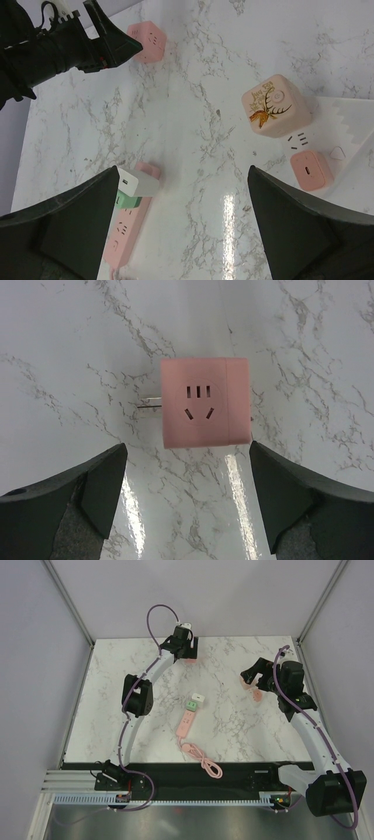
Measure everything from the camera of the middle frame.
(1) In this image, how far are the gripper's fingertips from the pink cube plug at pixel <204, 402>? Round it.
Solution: 3cm
